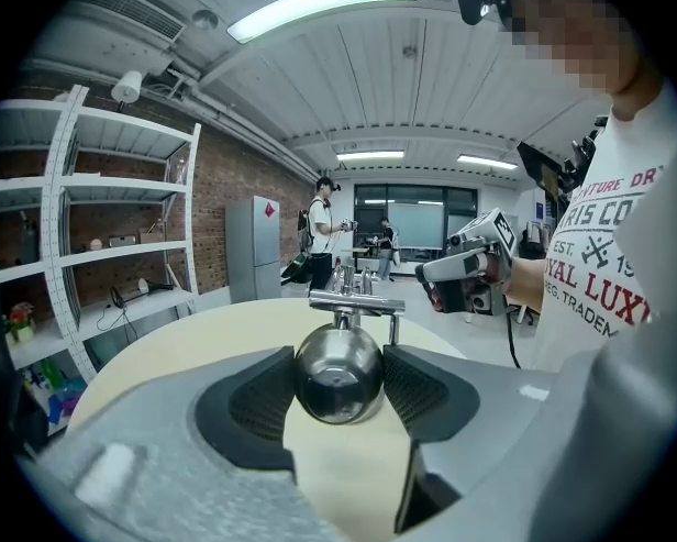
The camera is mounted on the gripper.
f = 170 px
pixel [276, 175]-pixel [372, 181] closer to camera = pixel [276, 175]
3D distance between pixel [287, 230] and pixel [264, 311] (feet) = 9.7
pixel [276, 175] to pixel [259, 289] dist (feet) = 7.2
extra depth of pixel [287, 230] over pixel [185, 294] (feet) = 7.5
